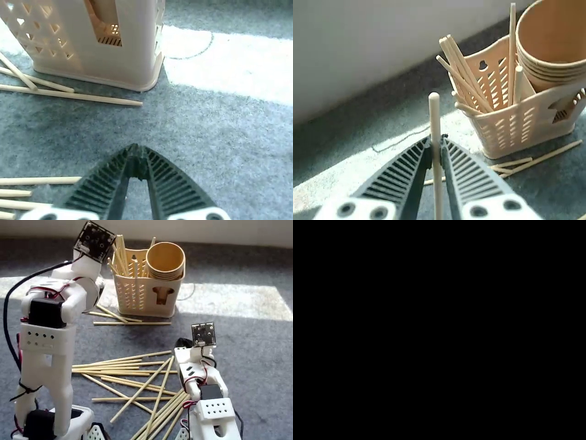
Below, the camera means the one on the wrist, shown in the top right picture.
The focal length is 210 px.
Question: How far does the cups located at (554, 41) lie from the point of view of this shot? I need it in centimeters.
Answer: Close to 22.5 centimeters.

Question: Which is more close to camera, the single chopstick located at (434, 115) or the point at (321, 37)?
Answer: Should be the single chopstick located at (434, 115).

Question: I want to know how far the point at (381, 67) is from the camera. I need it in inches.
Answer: 17.5 inches from the camera.

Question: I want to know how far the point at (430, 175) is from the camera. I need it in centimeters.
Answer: About 34.5 centimeters from the camera.

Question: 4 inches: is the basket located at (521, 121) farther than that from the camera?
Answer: yes

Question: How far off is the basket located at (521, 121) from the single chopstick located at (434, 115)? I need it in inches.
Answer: Estimated: 5.4 inches.

